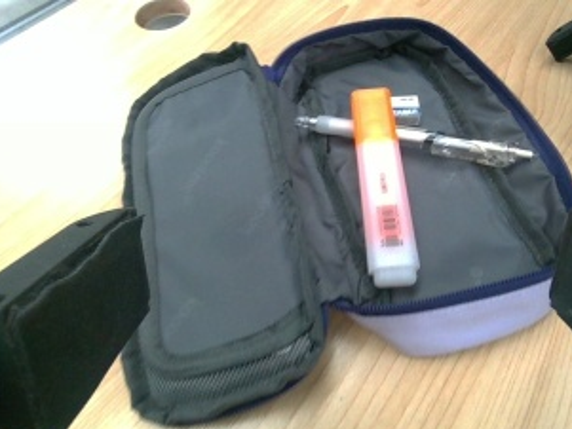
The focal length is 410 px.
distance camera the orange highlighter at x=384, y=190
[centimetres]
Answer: 21.8 centimetres
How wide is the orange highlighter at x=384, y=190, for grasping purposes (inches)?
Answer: 1.0 inches
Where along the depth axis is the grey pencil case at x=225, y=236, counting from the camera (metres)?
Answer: 0.216 metres
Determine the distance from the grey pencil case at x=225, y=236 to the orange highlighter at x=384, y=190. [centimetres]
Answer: 8.7 centimetres
